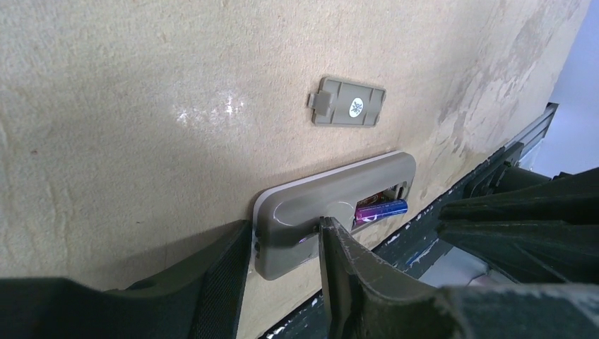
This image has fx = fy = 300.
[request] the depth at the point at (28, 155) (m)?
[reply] 0.083 metres
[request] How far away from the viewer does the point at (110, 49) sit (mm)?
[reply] 86 millimetres
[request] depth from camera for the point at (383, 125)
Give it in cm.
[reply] 20.1 centimetres
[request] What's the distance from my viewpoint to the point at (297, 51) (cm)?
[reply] 13.1 centimetres
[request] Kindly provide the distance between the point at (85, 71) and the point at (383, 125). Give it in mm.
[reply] 164 millimetres
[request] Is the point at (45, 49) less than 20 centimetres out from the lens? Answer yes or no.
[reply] yes
